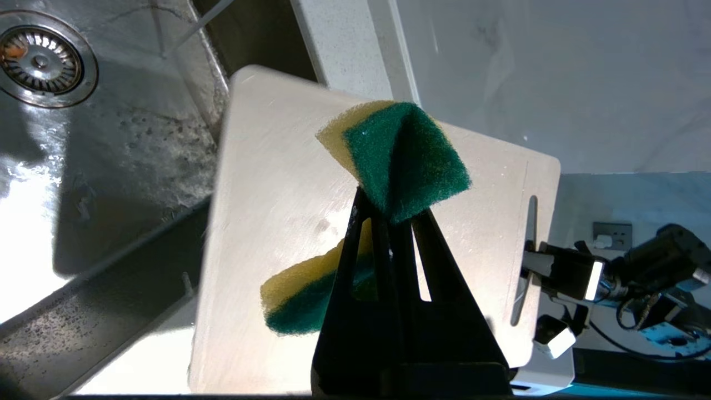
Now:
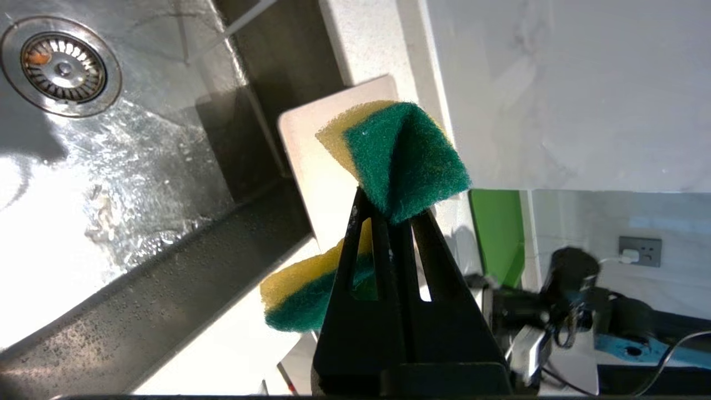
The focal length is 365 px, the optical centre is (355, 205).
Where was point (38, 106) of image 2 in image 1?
[15, 98]
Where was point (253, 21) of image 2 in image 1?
[227, 15]
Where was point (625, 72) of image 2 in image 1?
[580, 59]
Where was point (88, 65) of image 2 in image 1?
[64, 58]
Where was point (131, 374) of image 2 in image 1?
[108, 346]
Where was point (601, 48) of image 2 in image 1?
[558, 36]
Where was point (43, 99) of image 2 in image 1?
[20, 90]
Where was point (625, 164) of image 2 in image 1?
[584, 148]
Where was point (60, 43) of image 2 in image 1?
[36, 36]
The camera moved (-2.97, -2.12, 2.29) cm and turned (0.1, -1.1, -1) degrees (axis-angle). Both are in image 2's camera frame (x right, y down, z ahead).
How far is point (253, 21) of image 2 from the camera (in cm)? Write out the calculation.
In image 1: (227, 15)
Lens distortion: small
Corrected for the turn = (227, 15) rotated by (-0.1, 1.1, 1) degrees = (238, 15)
Parallax in x = 238 - 253 = -15 px
Pixels from centre = 238 - 355 = -117 px
Depth = (focal length * move right - pixels from centre * move ahead) / parallax = (365 * (-2.97) - (-117) * 2.29) / (-15) = (-1084.05 - (-267.93)) / (-15) = -816.12 / (-15) = 54.4 cm
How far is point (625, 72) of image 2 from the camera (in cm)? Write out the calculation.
In image 1: (580, 59)
Lens distortion: small
Corrected for the turn = (580, 59) rotated by (-0.1, 1.1, 1) degrees = (592, 62)
Parallax in x = 592 - 625 = -33 px
Pixels from centre = 592 - 355 = 237 px
Depth = (focal length * move right - pixels from centre * move ahead) / parallax = (365 * (-2.97) - 237 * 2.29) / (-33) = (-1084.05 - 542.73) / (-33) = -1626.78 / (-33) = 49.3 cm
